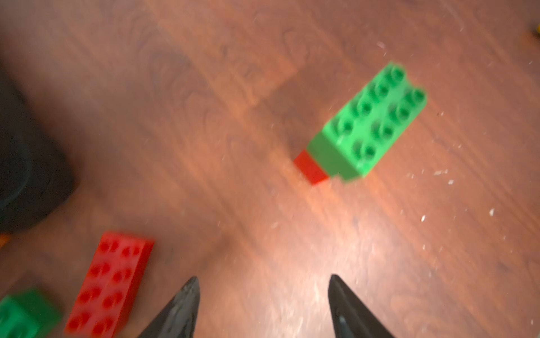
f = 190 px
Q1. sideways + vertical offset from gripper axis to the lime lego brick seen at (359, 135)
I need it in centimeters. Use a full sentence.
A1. To center the lime lego brick seen at (359, 135) on the tool axis, the gripper moves 4.8 centimeters to the right and 6.0 centimeters up.

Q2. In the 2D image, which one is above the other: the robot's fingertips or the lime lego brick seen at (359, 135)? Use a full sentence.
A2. In the 2D image, the lime lego brick seen at (359, 135) is above the robot's fingertips.

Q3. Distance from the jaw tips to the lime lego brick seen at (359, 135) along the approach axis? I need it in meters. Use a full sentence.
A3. Projected onto the approach axis, the distance from the fingertips to the lime lego brick seen at (359, 135) comes to 0.034 meters.

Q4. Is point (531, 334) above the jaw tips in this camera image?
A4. No.

